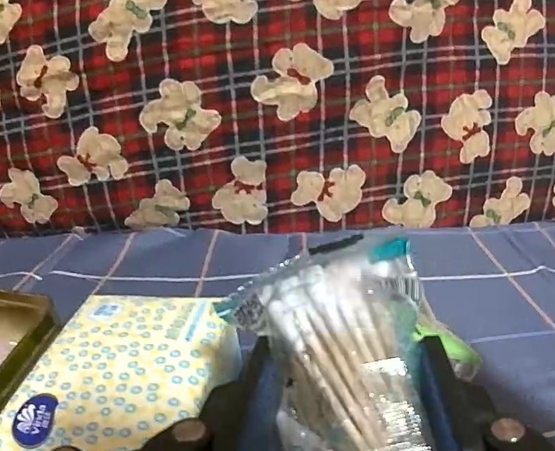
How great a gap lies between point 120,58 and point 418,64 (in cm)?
28.8

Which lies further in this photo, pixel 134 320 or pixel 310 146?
pixel 310 146

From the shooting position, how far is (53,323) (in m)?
0.23

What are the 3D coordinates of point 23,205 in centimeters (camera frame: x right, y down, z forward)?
(-29.1, -2.4, 43.3)

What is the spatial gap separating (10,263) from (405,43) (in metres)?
0.45

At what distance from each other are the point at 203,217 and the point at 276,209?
78 millimetres

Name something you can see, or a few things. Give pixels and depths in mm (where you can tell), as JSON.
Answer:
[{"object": "clear plastic bag", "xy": [361, 393]}, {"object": "patterned cloth", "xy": [290, 3], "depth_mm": 358}]

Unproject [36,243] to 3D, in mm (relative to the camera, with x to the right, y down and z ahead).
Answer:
(-271, 18, 431)

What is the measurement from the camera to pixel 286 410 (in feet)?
0.35

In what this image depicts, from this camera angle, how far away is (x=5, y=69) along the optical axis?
0.36m

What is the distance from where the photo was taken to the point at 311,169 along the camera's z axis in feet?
1.43

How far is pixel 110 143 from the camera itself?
0.40 m

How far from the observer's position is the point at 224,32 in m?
0.36

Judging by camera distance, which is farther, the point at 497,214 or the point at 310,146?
the point at 497,214

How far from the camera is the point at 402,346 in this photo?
10.8cm

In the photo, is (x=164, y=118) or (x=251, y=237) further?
(x=251, y=237)

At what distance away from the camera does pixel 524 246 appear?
39.3 cm

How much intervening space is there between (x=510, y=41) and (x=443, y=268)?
0.25 m
